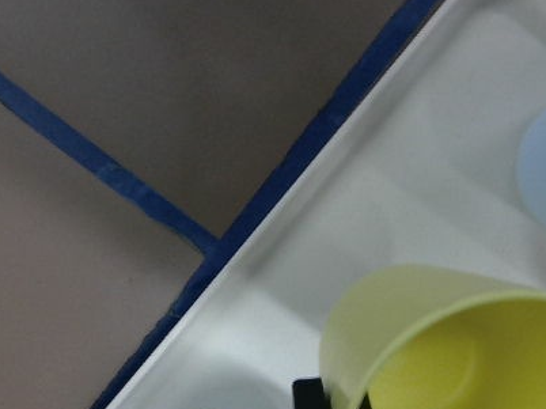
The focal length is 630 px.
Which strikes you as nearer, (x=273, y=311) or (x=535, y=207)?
(x=535, y=207)

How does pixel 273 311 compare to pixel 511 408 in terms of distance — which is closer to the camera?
pixel 511 408

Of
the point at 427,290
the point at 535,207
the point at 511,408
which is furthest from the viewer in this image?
the point at 535,207

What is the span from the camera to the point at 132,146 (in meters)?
0.251

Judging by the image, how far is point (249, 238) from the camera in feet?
0.815

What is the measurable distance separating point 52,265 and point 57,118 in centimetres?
6.0

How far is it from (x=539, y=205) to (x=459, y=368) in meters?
0.065

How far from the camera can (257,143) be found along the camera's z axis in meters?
0.250

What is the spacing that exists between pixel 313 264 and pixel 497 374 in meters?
0.088

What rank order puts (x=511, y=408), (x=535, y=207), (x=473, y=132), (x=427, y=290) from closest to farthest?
(x=427, y=290) < (x=511, y=408) < (x=535, y=207) < (x=473, y=132)

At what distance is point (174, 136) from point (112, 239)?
0.049 metres

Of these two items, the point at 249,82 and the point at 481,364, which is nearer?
the point at 481,364

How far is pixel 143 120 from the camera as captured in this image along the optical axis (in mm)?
249

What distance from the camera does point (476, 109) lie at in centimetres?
24.3

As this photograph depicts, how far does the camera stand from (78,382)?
0.870ft

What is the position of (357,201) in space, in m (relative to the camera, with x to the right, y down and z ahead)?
(0.034, -0.001, 0.249)

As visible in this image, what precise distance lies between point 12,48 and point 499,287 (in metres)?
0.200

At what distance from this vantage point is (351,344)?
16.0 centimetres

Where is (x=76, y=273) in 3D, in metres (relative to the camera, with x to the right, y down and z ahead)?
(-0.080, 0.028, 0.259)

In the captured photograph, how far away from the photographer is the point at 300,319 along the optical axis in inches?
10.15

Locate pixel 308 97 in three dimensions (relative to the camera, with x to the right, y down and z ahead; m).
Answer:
(0.014, -0.042, 0.247)

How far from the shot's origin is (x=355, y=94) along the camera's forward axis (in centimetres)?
24.7

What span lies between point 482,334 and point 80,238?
0.158 m
